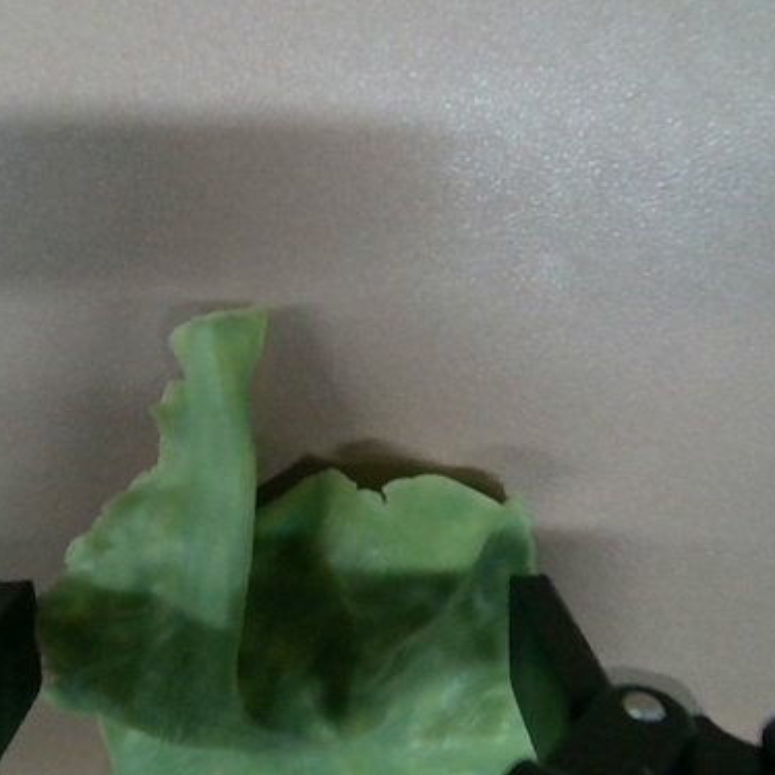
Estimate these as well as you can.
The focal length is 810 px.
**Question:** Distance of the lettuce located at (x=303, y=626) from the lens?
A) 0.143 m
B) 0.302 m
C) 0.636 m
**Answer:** A

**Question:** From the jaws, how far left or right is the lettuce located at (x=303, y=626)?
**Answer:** Right: 0.006 m.

